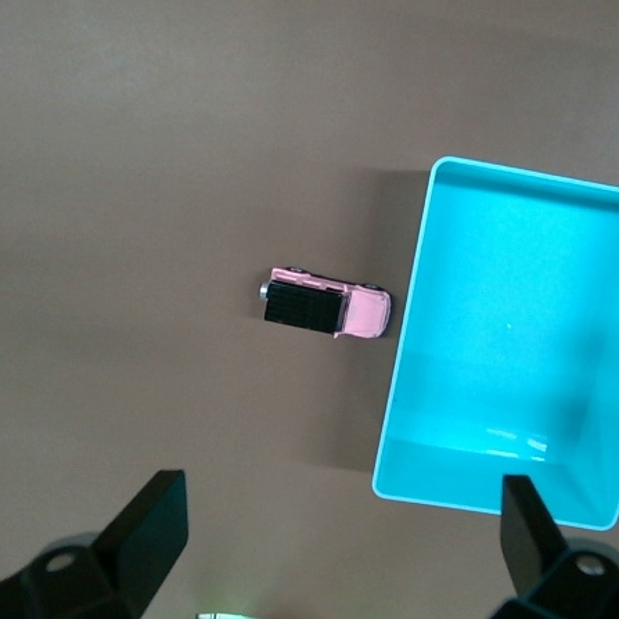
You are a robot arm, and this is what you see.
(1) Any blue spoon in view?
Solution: No
(2) offset fingertips→the jeep at column 326, row 306, gripper frame, all three axes
(Unit: cm)
(Use "skip" if it's out of view.)
Solution: Head 4.1 centimeters to the left, 0.2 centimeters up and 34.9 centimeters forward.
